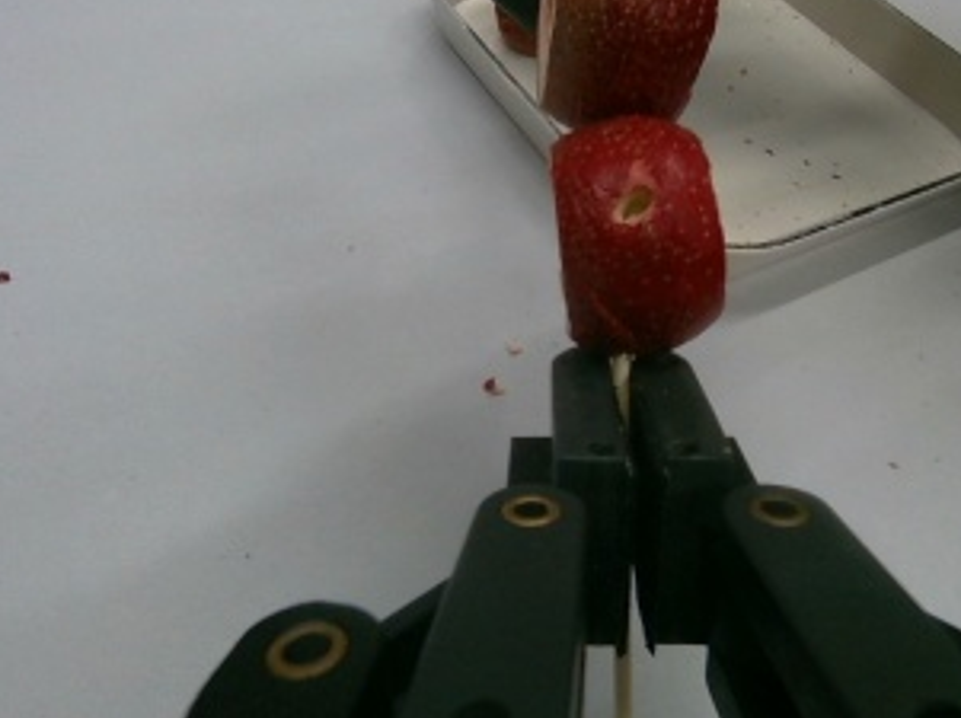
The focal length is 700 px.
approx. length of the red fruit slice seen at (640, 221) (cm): 3
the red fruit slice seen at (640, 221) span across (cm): 2
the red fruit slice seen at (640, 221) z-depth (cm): 9
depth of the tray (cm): 22
